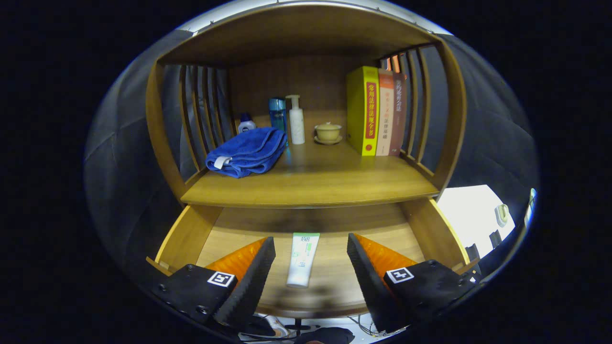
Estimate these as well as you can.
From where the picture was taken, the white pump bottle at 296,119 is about 46.6 cm away.
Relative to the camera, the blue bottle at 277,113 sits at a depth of 43.5 cm.
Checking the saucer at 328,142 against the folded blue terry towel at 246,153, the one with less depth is the folded blue terry towel.
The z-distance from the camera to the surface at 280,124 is 45.8 cm.
